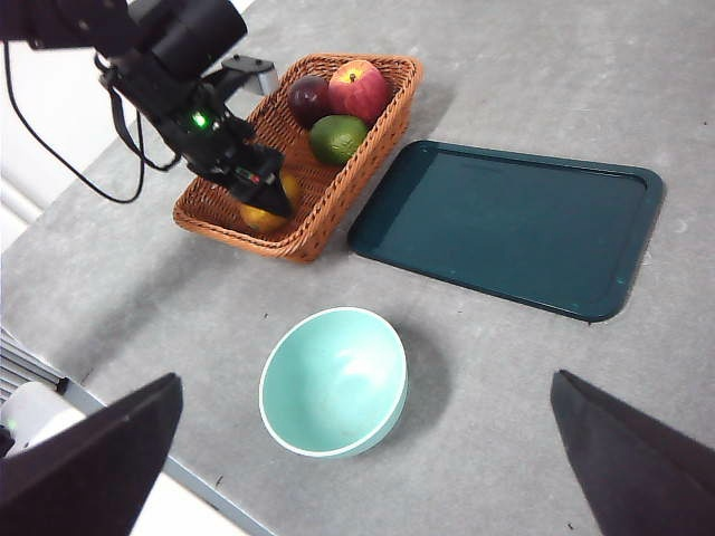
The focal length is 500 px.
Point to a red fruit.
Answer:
(358, 91)

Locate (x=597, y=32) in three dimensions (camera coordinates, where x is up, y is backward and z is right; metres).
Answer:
(0.274, -0.592, 0.270)

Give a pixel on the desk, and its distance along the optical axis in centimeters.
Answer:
(693, 101), 49.0 centimeters

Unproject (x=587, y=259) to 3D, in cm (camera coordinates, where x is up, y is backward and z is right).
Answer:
(0.6, -42.6, 18.6)

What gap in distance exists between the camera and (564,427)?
11.4 cm

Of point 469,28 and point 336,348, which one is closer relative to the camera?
point 336,348

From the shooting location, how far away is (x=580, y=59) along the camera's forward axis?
1.888ft

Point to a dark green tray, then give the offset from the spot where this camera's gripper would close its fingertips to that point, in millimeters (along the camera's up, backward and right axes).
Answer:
[508,227], offset (66, -348, 132)

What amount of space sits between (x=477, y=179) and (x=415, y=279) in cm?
12.9

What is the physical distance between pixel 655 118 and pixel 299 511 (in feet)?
1.58

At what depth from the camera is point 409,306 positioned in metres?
0.46

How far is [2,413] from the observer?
547 millimetres

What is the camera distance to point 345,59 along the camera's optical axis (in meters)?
0.61

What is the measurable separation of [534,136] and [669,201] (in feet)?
0.49

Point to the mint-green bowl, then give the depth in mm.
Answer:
[333, 383], 432 mm

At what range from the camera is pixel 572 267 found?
427mm

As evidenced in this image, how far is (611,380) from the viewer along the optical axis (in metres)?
0.37

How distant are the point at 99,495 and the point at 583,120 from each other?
0.55 metres

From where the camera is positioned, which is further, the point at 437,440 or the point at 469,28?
the point at 469,28

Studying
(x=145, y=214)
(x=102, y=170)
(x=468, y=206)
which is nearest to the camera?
(x=468, y=206)

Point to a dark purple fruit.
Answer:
(310, 99)

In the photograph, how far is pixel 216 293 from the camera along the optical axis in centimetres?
55.2
